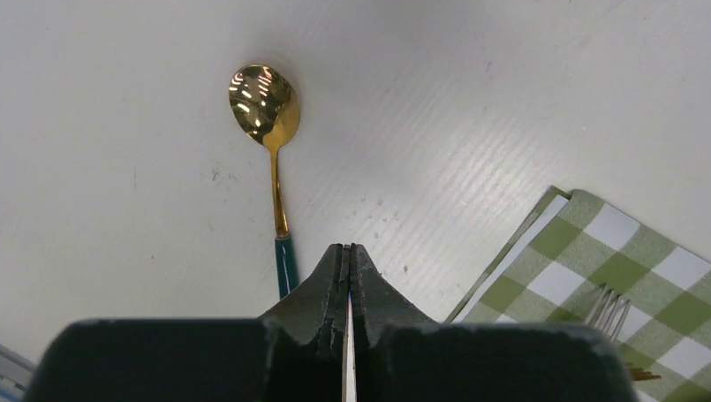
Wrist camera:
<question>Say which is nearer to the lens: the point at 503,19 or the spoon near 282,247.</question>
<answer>point at 503,19</answer>
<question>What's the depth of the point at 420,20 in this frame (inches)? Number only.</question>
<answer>7.8</answer>
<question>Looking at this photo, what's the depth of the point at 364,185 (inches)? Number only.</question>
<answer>9.1</answer>
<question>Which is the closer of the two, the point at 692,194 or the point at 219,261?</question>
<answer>point at 692,194</answer>
